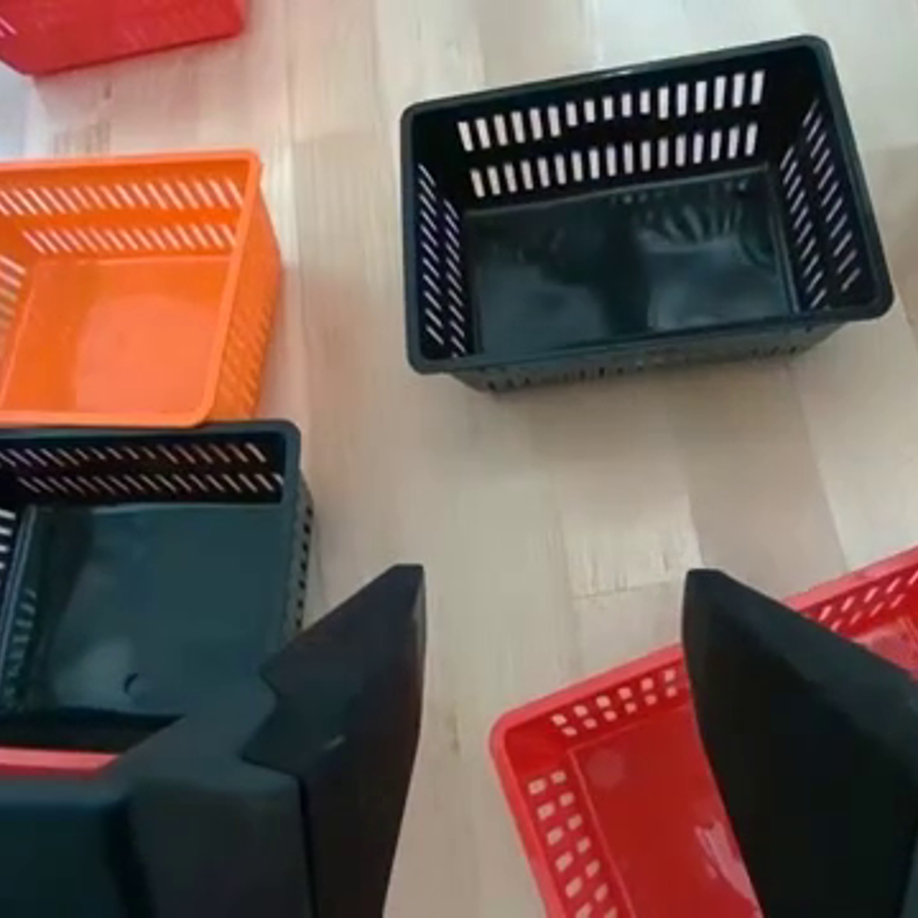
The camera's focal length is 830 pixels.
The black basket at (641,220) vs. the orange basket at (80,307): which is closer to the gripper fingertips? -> the black basket
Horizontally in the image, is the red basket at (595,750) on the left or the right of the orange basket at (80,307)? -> right
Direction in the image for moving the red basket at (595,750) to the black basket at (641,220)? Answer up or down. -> up
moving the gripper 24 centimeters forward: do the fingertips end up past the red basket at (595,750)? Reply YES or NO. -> YES
